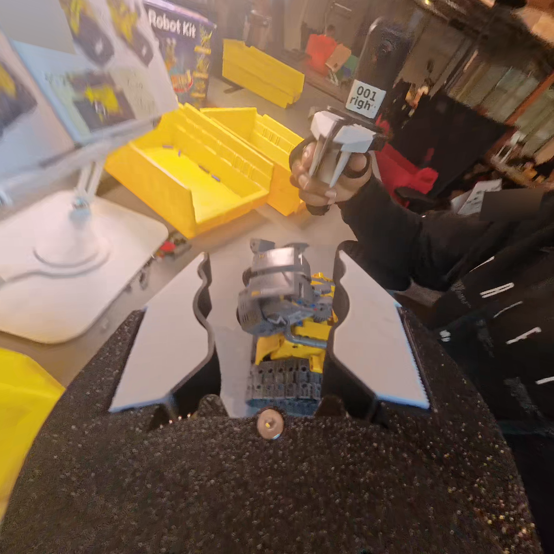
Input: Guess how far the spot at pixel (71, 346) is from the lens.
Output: 24.2 centimeters
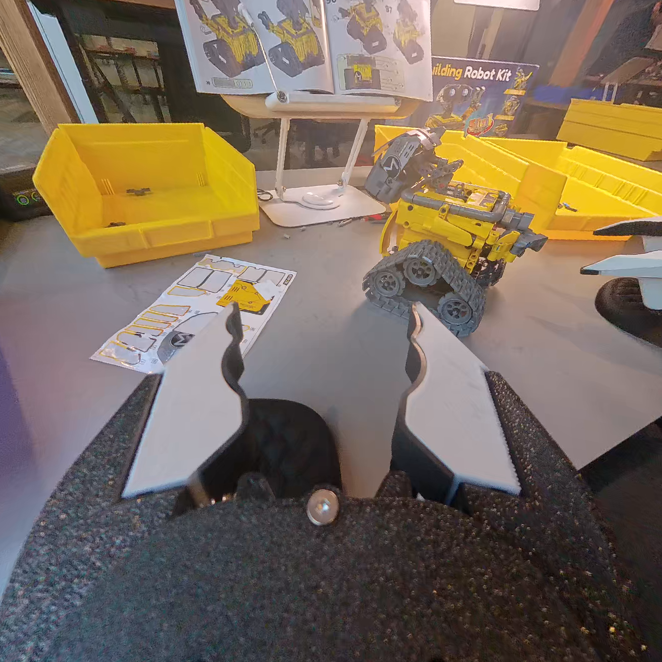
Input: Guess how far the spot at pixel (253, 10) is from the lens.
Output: 32.8 centimeters
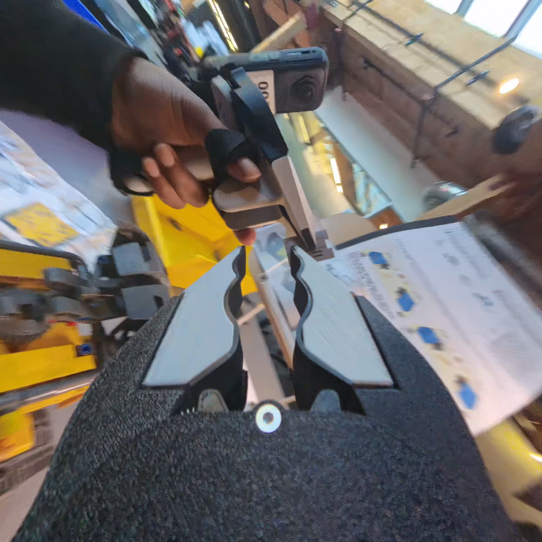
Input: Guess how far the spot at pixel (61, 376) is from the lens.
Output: 11.5 centimeters
